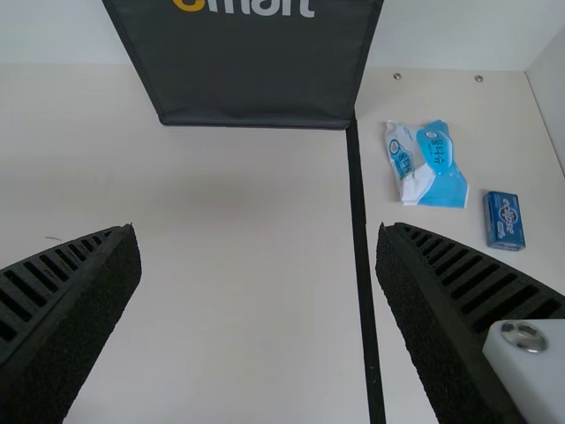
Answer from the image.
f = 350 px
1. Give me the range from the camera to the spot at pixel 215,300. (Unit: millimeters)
I'd say 427 mm.
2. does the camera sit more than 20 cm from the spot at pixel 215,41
Yes.
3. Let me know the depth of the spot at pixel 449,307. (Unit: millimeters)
It's roughly 74 mm from the lens.
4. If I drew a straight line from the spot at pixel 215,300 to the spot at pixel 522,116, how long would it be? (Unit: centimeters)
Roughly 56 cm in a straight line.
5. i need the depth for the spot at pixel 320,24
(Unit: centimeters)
It's about 39 cm away.
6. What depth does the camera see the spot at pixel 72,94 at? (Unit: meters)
It's about 0.57 m away.
